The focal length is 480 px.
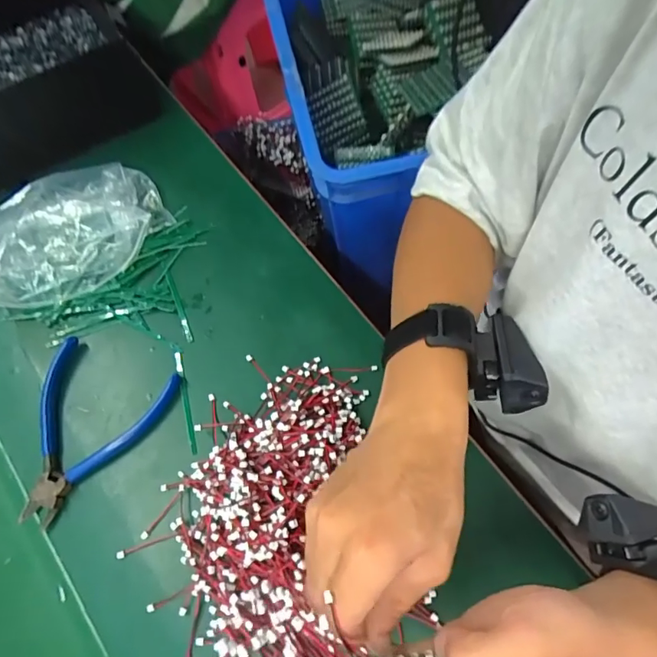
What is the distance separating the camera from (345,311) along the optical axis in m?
0.42

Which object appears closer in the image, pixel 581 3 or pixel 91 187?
pixel 581 3

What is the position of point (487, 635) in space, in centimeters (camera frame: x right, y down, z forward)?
(7.3, 14.1, 20.6)

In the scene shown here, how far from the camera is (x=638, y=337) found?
246 millimetres

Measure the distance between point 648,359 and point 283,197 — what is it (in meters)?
0.72

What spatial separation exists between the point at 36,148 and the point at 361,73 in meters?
0.58

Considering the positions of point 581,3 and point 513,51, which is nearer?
point 581,3

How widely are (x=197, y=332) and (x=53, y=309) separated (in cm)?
12.8

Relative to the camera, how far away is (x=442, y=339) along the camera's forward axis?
28.0cm

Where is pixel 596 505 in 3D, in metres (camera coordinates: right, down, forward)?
(0.166, 0.110, 0.277)

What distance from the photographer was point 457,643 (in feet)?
0.68

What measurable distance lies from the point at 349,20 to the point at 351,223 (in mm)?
470

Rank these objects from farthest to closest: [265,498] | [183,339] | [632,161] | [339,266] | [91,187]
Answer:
[339,266] → [91,187] → [183,339] → [265,498] → [632,161]

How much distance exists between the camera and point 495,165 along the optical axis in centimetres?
30.4

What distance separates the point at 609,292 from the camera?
9.73 inches

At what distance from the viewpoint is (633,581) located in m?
0.25

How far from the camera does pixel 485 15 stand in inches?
26.28

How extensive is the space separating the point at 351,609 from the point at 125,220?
37.6 cm

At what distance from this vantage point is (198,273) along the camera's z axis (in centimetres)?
44.7

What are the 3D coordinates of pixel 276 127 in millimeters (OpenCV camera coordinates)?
(-94, -379, 938)

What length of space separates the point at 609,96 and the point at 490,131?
3.27 inches

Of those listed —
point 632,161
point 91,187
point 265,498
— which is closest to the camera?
point 632,161

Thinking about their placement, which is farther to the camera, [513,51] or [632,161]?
[513,51]
